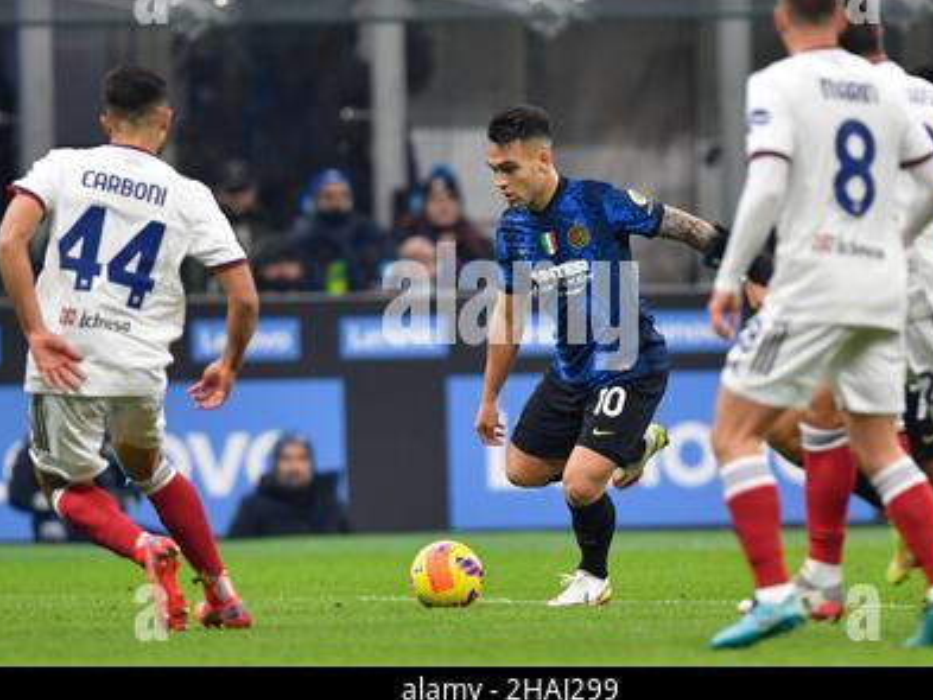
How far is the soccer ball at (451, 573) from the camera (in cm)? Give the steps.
Opposite edges: (409, 573), (484, 573)
Physical size ≈ 32.5 cm
Size in the image = 484 − 409 = 75 px
Focal length ≈ 2600 px
Depth = focal length × physical size ÷ size in the image = 2600 × 32.5 ÷ 75 = 1126.7 cm
